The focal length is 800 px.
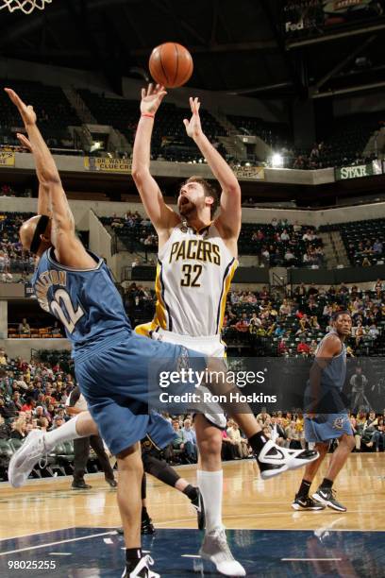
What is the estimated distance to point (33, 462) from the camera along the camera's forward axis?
224 inches

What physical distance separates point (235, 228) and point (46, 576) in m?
2.66

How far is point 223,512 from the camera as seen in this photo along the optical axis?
28.8ft

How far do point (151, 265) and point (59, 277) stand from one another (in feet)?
75.4

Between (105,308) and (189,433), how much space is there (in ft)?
41.5

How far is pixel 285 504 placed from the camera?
31.0 ft

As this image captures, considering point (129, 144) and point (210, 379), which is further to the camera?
point (129, 144)

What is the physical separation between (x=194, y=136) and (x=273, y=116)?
1351 inches

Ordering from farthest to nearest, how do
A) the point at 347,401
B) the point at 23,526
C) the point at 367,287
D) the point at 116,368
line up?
the point at 367,287, the point at 347,401, the point at 23,526, the point at 116,368

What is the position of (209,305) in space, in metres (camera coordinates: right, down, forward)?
(0.11, 0.11, 5.51)

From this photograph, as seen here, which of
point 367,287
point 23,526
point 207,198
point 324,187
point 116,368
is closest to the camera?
point 116,368

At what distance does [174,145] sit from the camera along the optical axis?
3388cm

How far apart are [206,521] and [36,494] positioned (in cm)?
674

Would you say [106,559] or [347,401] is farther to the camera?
[347,401]

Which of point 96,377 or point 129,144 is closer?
point 96,377

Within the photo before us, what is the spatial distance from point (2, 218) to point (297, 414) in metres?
14.6

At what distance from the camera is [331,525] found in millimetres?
7164

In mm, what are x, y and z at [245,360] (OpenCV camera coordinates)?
(975, 1303, 14609)

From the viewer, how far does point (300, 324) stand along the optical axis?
2594cm

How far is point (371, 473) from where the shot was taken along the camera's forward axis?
14.2 metres

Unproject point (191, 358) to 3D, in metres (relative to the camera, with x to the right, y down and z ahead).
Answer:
(-0.01, 0.43, 5.01)

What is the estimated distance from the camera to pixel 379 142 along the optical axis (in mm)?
35750

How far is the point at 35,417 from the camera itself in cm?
1548
